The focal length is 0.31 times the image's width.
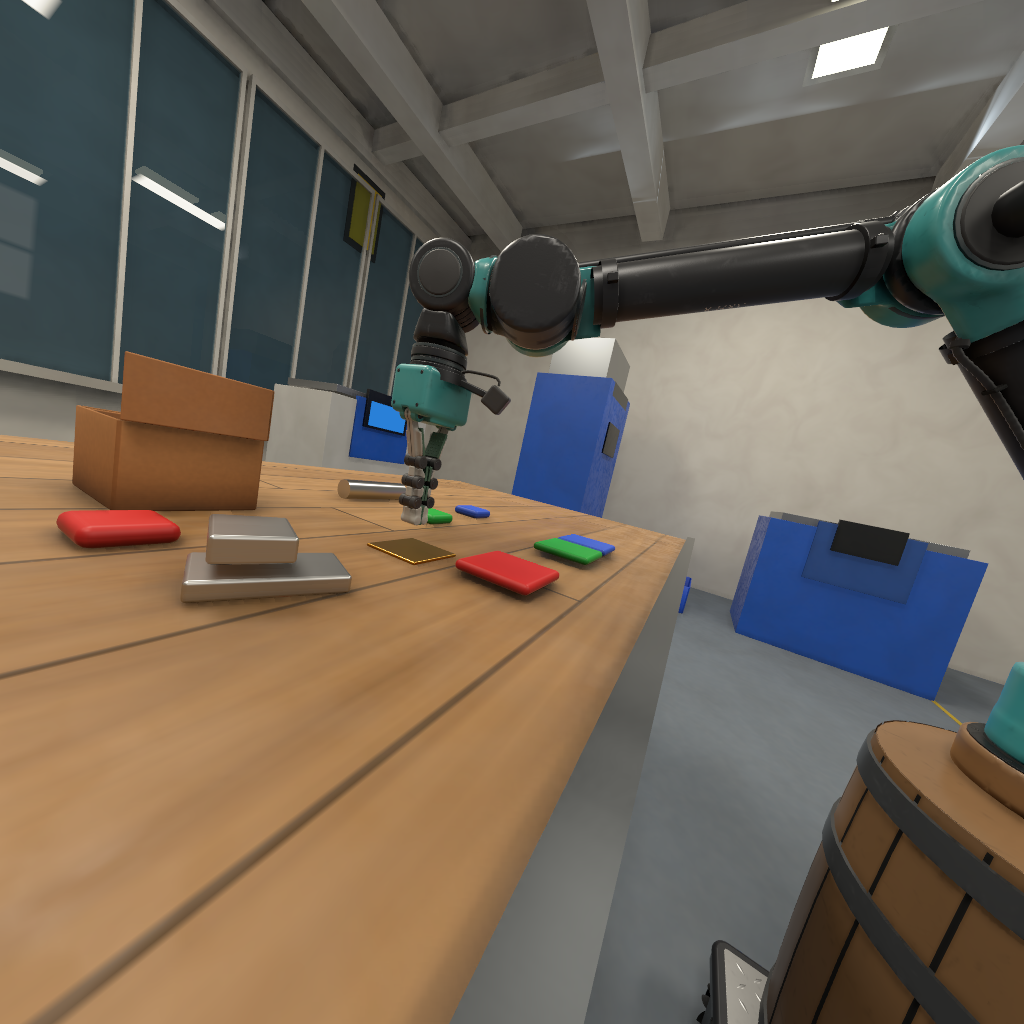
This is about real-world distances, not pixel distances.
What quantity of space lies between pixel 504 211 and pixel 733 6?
286.1 cm

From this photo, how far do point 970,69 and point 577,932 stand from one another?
5.16m

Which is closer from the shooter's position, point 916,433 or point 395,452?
point 395,452

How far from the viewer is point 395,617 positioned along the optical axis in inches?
10.33

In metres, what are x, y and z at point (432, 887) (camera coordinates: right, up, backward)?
(-0.024, -0.111, -0.106)

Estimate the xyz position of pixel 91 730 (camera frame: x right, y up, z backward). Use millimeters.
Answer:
(-154, -80, -131)

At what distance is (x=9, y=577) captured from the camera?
0.21 metres

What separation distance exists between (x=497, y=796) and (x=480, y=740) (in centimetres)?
2.8

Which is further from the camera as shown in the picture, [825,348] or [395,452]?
[825,348]

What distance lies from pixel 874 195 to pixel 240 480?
5.79m

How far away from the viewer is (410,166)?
4.52 m

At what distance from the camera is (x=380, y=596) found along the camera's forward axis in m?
0.29

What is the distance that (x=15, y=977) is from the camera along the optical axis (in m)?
0.07

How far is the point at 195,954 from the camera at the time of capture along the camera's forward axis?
84mm

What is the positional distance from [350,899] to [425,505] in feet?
1.20

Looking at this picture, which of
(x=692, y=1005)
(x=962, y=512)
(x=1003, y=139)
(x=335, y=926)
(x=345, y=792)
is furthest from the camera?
(x=962, y=512)

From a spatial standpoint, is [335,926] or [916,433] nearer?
[335,926]

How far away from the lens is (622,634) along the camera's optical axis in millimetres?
320

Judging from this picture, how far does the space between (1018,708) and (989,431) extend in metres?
4.69

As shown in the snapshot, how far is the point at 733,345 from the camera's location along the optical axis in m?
4.06

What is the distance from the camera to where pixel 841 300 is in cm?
37.3

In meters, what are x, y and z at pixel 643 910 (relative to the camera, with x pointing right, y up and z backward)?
(0.317, -0.961, -0.865)

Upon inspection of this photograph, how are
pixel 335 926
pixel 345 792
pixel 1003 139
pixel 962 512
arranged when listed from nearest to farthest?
pixel 335 926 → pixel 345 792 → pixel 1003 139 → pixel 962 512
